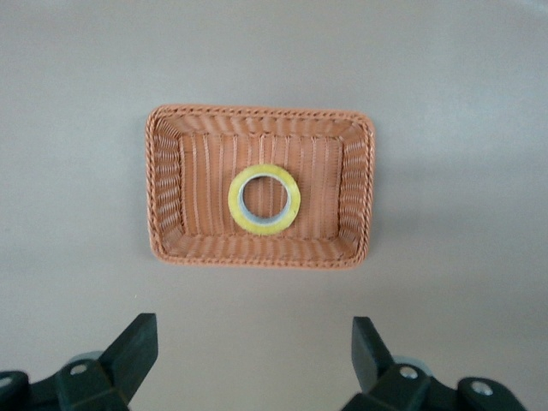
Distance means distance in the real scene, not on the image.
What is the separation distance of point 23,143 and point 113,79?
18.9 centimetres

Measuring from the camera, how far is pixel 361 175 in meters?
0.519

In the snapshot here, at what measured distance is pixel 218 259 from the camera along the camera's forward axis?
1.754 feet

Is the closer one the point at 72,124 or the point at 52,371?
the point at 72,124

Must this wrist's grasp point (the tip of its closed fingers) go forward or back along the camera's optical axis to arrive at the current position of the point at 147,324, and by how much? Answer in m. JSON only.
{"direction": "back", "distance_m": 0.026}

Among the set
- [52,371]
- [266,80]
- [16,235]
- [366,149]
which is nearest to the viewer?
[366,149]

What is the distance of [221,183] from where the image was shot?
1.865 ft

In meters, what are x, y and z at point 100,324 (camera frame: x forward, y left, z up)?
(0.602, 0.322, -0.212)

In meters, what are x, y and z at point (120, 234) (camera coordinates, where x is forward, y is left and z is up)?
(0.578, 0.273, -0.044)

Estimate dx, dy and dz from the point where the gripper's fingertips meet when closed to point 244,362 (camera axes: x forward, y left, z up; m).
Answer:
(0.453, 0.050, -0.224)

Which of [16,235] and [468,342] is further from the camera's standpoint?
[468,342]

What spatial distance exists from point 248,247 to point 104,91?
0.350 meters

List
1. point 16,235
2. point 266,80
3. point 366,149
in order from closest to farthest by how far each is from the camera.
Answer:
point 366,149
point 266,80
point 16,235

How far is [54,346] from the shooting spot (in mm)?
607

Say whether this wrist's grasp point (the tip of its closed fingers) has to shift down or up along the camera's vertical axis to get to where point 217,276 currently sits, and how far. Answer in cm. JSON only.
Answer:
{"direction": "down", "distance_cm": 5.9}

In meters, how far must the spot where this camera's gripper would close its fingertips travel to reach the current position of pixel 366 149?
0.402

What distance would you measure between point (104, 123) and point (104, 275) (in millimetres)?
264

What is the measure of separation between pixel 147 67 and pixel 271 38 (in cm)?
20.6

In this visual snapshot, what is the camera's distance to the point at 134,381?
0.416 ft

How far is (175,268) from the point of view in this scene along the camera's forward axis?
589 millimetres

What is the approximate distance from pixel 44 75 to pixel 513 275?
34.59 inches

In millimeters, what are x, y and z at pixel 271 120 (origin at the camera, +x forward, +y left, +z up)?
(508, 7, 136)

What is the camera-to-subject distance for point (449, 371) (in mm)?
624

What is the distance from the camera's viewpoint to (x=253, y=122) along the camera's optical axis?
1.690ft

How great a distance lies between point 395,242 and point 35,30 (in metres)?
0.688

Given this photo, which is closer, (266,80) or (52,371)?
(266,80)

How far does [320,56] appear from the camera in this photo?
535 millimetres
